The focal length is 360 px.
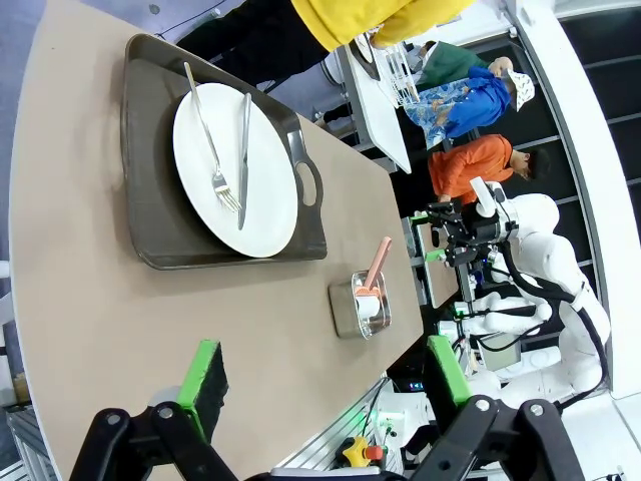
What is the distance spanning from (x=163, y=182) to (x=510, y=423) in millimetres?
387

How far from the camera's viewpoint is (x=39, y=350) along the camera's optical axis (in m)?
0.22

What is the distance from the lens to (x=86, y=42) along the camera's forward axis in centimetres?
30.1

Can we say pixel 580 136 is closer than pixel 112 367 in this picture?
No

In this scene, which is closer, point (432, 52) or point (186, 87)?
point (186, 87)

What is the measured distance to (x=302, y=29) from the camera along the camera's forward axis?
3.368ft

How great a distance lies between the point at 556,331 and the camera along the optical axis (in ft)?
12.17

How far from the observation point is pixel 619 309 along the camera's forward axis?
3.12m

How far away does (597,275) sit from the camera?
3405 millimetres

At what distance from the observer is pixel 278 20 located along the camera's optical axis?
1.02 m

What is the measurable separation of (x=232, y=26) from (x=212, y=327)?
45.12 inches

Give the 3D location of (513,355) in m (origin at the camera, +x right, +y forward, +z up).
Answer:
(1.807, 2.959, -1.021)

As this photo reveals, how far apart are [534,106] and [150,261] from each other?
487.3 centimetres

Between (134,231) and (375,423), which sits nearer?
(134,231)

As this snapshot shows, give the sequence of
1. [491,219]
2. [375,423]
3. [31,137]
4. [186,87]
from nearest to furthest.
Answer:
[31,137] → [186,87] → [491,219] → [375,423]

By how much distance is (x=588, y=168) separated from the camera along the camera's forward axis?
10.899ft

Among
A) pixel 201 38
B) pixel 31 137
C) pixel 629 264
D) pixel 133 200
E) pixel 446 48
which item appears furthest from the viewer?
pixel 629 264

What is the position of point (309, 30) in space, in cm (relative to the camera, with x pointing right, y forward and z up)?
(-3.0, 101.2, 67.9)

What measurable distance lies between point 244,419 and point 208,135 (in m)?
0.35

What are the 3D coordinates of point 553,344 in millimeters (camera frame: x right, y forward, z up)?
(2879, 3724, -1212)

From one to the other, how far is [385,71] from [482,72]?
2.506ft

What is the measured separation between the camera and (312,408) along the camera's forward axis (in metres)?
0.53

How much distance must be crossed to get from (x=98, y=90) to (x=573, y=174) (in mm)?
4700
